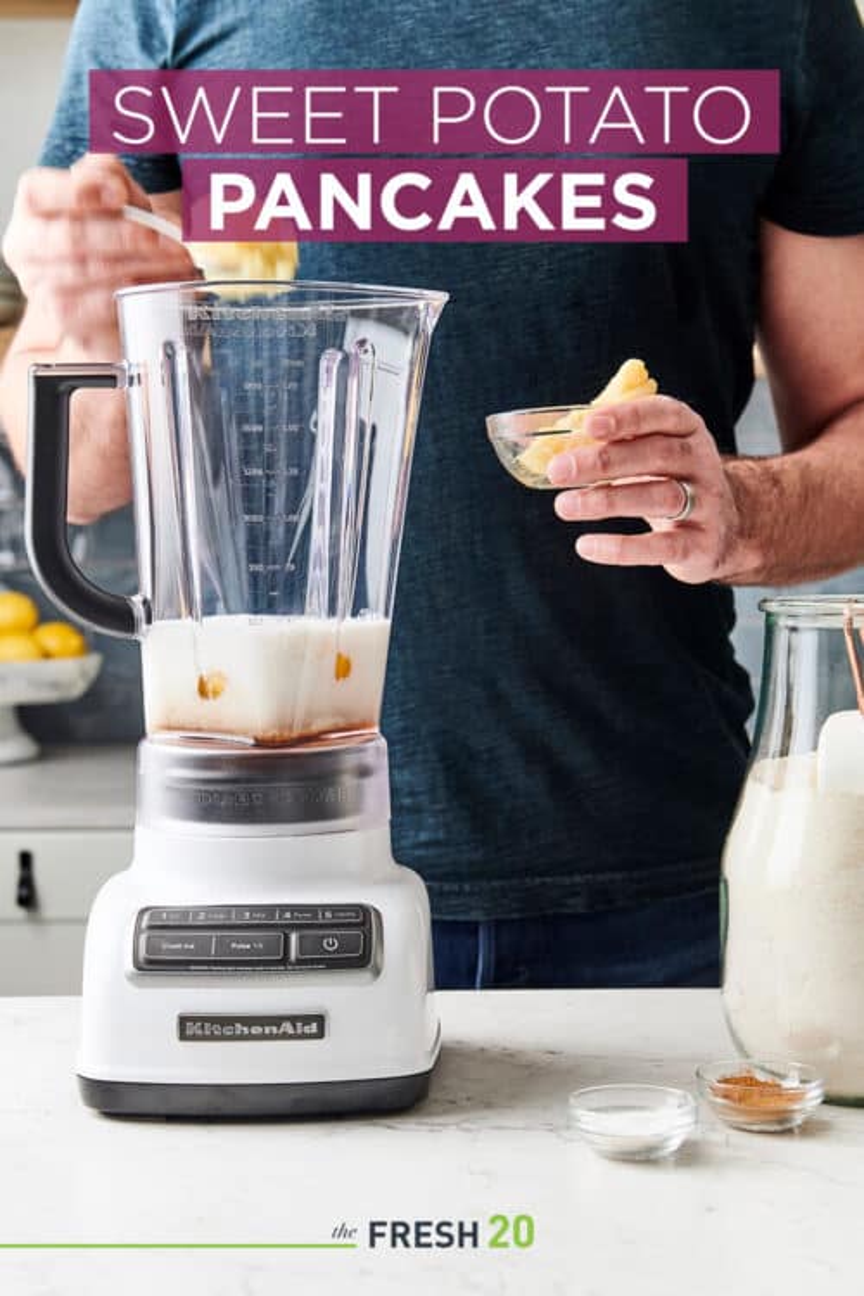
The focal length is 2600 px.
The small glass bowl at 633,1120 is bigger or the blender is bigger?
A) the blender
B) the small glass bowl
A) the blender
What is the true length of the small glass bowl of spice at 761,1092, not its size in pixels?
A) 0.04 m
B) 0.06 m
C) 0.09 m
B) 0.06 m
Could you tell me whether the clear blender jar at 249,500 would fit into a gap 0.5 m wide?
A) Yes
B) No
A) Yes
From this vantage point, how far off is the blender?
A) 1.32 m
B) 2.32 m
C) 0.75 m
A) 1.32 m
